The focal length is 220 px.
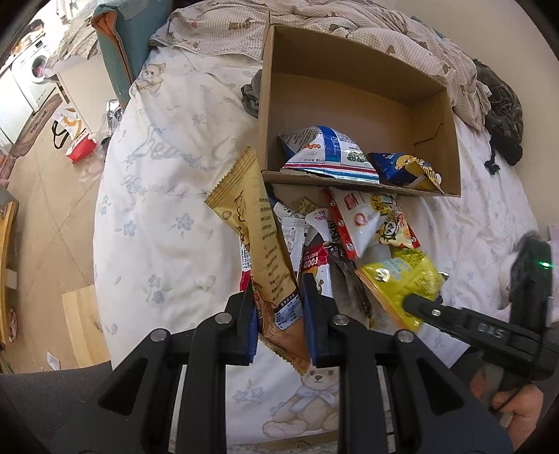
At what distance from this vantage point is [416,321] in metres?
0.154

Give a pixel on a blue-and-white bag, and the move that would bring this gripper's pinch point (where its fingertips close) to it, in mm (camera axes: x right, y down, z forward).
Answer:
(328,153), offset (49, -107, 78)

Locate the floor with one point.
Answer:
(45,209)

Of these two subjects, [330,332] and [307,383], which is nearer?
[330,332]

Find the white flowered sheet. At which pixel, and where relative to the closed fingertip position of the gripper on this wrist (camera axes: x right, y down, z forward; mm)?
(157, 217), offset (-147, -43, 96)

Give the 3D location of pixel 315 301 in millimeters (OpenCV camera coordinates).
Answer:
(15, 34, 89)

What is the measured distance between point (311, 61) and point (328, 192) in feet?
0.619

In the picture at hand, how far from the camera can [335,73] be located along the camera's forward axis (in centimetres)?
25.8

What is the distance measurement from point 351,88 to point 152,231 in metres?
0.359

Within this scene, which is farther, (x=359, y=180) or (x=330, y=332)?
(x=359, y=180)

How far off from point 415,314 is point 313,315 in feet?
0.457

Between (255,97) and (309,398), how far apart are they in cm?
40.9

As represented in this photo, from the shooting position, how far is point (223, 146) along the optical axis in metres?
0.282

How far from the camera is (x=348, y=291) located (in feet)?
0.725

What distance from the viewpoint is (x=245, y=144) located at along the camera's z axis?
0.933 ft

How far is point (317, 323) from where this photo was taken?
0.244 feet

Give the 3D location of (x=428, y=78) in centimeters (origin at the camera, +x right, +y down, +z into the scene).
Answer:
(22.0, -21.7, 20.8)

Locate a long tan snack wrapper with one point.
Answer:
(258, 230)

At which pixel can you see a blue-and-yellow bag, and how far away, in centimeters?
(405, 167), 21.5 centimeters

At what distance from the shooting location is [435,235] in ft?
0.929

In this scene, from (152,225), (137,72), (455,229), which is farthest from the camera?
(137,72)

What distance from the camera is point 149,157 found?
9.94 inches

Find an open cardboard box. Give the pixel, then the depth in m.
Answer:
(349, 70), 0.244 m
